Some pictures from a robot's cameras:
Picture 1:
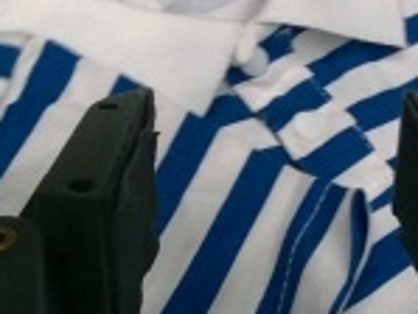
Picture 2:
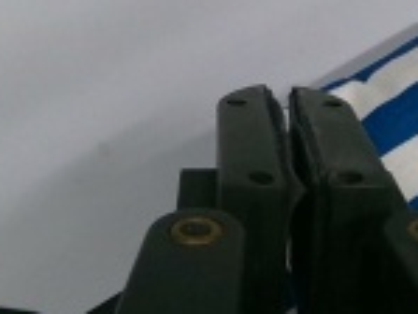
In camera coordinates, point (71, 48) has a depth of 144 millimeters.
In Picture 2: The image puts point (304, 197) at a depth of 90 millimeters.
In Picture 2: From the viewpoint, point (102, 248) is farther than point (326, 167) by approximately 47 millimeters.
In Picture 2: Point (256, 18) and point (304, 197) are 71 millimeters apart.
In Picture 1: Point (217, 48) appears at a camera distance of 164 millimeters.
